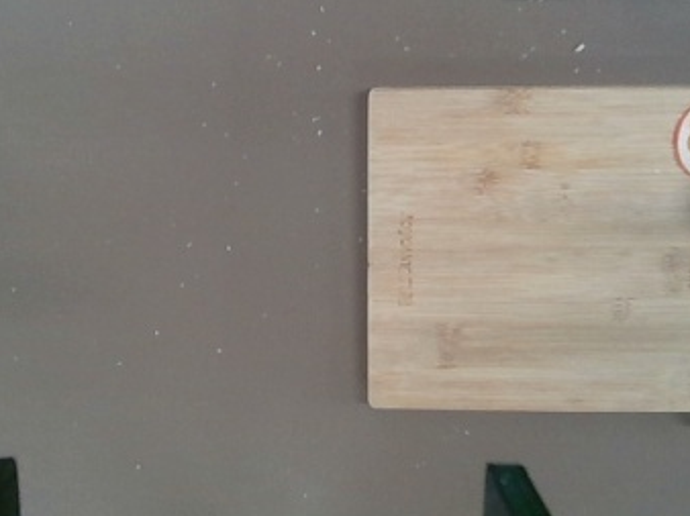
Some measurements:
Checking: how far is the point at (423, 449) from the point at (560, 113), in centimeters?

27.7 cm.

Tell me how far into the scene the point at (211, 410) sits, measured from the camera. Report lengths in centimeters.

62.2 cm.

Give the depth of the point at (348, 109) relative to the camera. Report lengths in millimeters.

542 mm.

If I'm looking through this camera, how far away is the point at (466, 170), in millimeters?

540 mm.

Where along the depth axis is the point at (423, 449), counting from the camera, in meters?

0.627 m.

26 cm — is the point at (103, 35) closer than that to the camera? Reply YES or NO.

NO.

